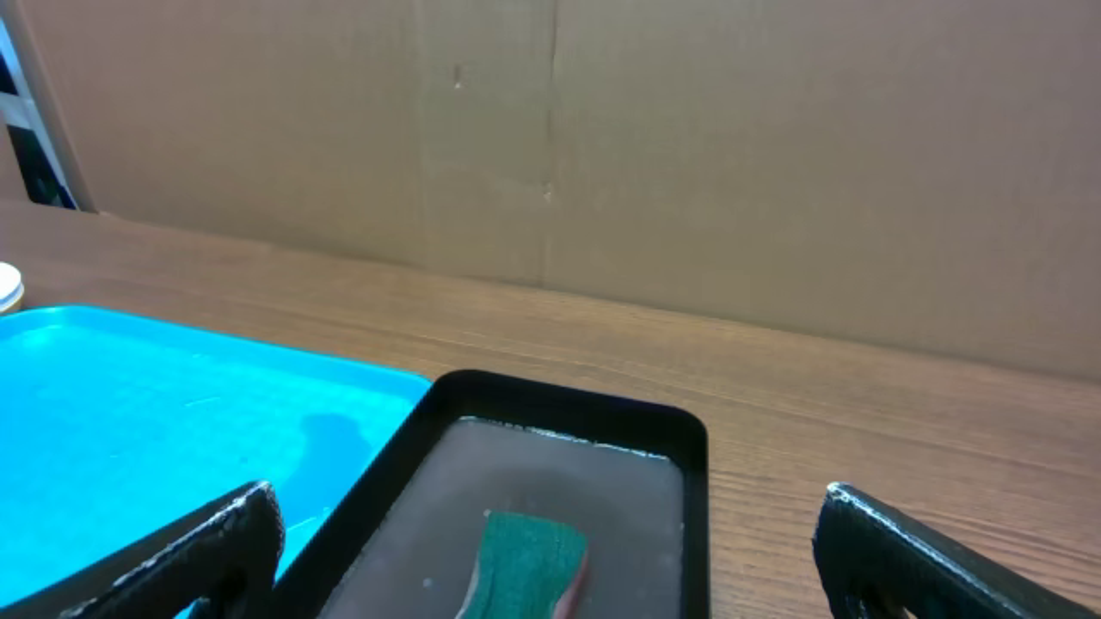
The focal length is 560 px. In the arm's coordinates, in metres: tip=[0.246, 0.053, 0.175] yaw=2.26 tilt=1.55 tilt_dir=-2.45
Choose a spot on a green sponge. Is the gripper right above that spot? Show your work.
Green sponge: pixel (528, 568)
Where the gripper would land: below the picture
Offset right in the picture: about 0.002 m
Offset up in the picture: about 0.132 m
Picture right, in the arm's axes = (cos(yaw), sin(yaw)) = (cos(2.26), sin(2.26)) = (-0.636, 0.772)
Picture up, in the arm's axes = (-sin(yaw), cos(yaw)) = (-0.772, -0.636)
Move = offset right * picture right + offset up * picture up = 0.002 * (-0.636, 0.772) + 0.132 * (-0.772, -0.636) = (-0.103, -0.082) m
Goal = tip + move = (0.246, 0.053) + (-0.103, -0.082) = (0.143, -0.029) m
Distance to move = sqrt((-0.103)^2 + (-0.082)^2) = 0.132 m
Lined up (within 0.02 m)? 0.132 >= 0.02, so no
